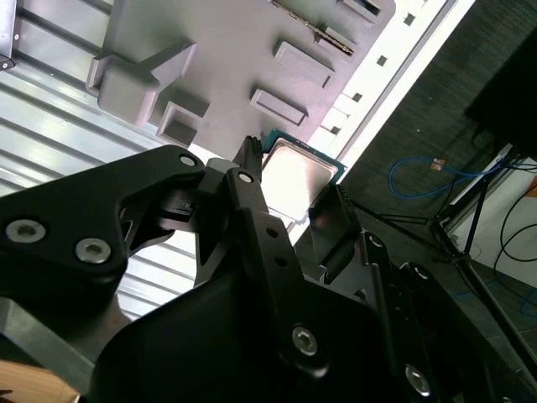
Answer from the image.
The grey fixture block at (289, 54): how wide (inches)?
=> about 0.7 inches
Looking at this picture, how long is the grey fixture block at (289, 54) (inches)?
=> about 2.2 inches
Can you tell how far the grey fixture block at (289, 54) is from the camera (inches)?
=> about 11.7 inches
